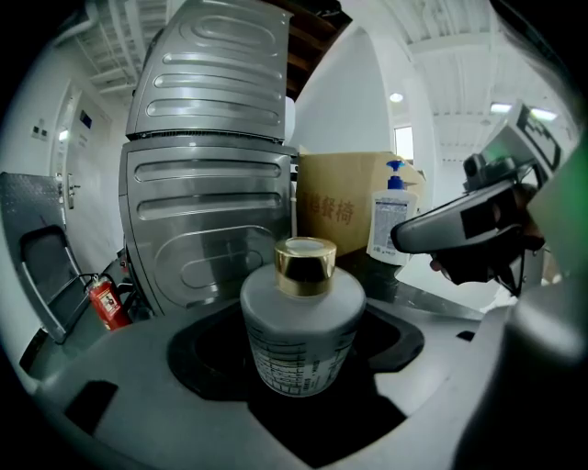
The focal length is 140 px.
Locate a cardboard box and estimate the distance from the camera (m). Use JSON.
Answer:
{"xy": [339, 206], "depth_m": 0.528}

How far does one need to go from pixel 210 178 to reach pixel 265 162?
0.165m

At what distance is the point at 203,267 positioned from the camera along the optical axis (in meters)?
0.348

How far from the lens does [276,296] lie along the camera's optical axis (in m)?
0.087

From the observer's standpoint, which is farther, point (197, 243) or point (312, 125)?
point (312, 125)

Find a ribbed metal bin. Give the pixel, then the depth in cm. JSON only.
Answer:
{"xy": [212, 183], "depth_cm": 31.9}

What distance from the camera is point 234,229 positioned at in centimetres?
38.1

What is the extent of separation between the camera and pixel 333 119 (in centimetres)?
105.9

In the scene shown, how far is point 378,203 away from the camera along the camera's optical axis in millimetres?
242

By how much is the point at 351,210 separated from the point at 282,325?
1.623 feet

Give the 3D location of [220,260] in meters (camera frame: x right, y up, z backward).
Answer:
(-0.222, -0.079, -0.374)

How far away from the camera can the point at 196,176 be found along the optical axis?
0.291m

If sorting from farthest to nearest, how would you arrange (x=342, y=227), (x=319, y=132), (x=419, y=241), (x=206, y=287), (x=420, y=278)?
(x=319, y=132)
(x=342, y=227)
(x=206, y=287)
(x=420, y=278)
(x=419, y=241)

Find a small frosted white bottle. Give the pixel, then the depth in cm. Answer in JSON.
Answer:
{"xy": [303, 334], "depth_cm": 6.1}

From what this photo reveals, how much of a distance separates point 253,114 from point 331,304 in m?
0.489

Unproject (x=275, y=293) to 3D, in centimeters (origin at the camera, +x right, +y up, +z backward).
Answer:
(-1.5, -4.1, -9.0)

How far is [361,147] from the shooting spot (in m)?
0.925

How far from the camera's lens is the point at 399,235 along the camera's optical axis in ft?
0.298

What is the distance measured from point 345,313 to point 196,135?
44.9cm
